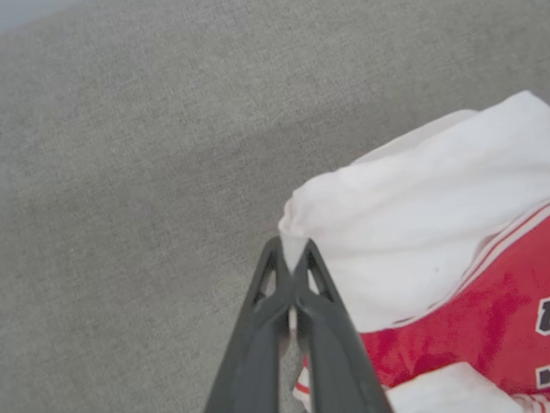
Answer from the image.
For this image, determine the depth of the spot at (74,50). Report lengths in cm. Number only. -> 24.6
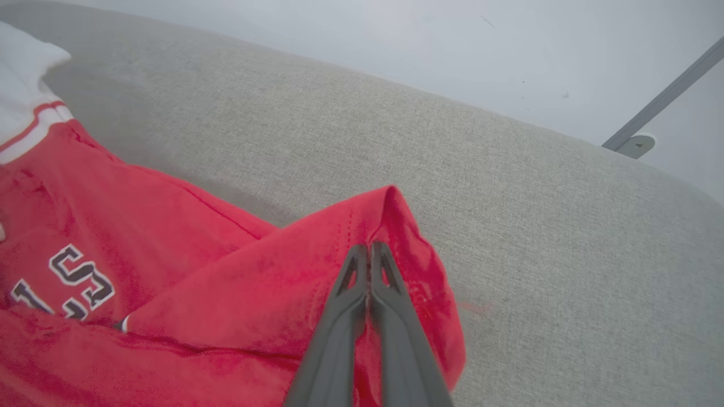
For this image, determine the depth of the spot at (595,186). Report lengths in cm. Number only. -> 27.9
